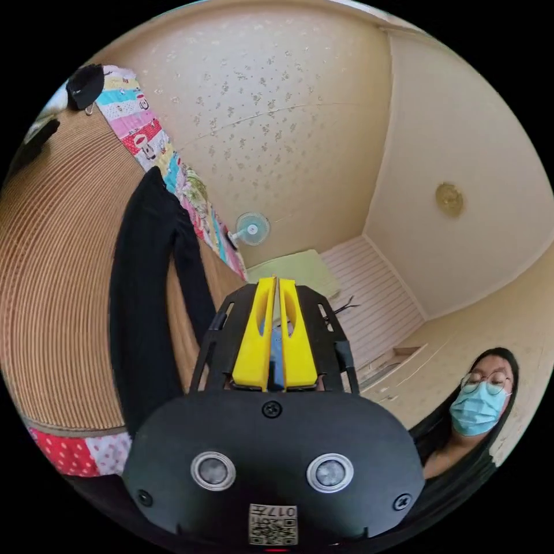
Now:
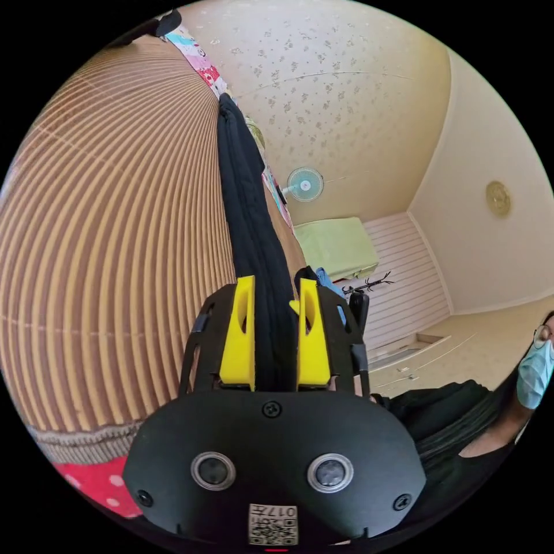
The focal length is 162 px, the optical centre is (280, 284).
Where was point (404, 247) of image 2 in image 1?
[364, 269]
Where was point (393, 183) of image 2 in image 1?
[343, 210]
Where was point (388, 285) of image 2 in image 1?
[354, 309]
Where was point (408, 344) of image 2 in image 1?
[387, 361]
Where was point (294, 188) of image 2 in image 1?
[242, 233]
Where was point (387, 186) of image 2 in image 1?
[337, 215]
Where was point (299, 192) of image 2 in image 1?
[247, 236]
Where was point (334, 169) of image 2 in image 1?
[280, 209]
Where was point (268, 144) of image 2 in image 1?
[213, 194]
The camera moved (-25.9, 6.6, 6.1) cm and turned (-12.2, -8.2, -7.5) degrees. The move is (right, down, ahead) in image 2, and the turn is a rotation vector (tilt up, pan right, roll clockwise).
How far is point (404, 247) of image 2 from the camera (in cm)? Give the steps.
Same point in image 1: (364, 269)
Lens distortion: too large to triangulate
Depth ≈ 273.7 cm
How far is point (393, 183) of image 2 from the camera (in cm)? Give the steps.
Same point in image 1: (343, 210)
Lens distortion: too large to triangulate
Depth ≈ 200.0 cm
